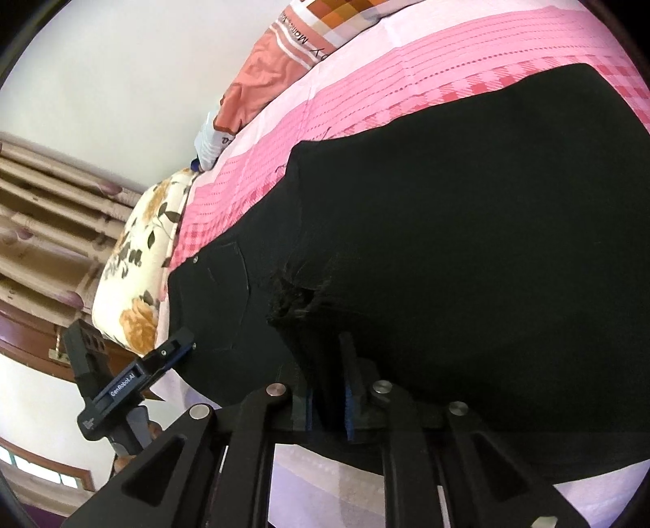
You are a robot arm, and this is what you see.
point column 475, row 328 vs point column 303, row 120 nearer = point column 475, row 328
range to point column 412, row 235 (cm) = 11.8
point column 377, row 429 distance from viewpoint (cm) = 6.4
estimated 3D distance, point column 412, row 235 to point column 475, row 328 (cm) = 5.5
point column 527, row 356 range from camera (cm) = 7.0
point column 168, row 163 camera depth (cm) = 81.1
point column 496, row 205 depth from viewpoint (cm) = 8.7
